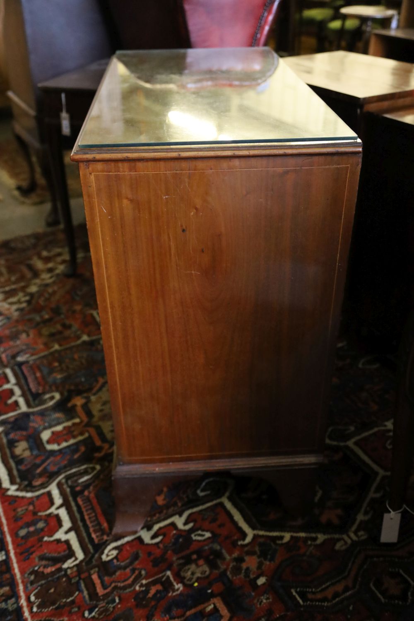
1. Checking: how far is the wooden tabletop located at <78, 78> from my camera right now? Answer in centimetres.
Depth: 228 cm.
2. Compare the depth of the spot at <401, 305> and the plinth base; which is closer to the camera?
The plinth base sits closer.
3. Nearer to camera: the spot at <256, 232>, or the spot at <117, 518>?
The nearer one is the spot at <256, 232>.
